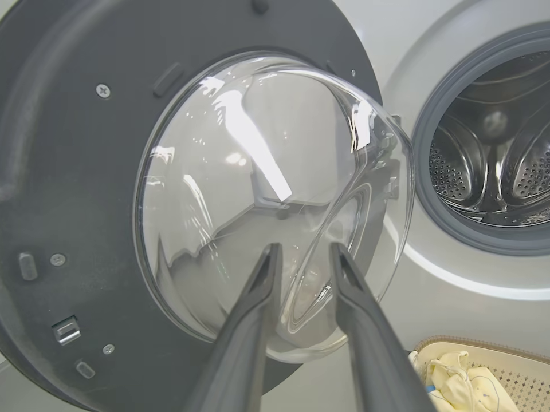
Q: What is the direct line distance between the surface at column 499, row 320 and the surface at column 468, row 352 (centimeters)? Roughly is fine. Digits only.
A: 9
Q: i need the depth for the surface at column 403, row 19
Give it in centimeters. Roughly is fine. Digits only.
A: 37
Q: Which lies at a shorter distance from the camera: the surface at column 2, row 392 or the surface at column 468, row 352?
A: surface at column 468, row 352
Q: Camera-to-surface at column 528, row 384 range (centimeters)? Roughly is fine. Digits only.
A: 43
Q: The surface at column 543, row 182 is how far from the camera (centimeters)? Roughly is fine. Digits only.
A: 63
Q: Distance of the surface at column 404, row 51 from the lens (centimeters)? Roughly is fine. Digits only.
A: 39
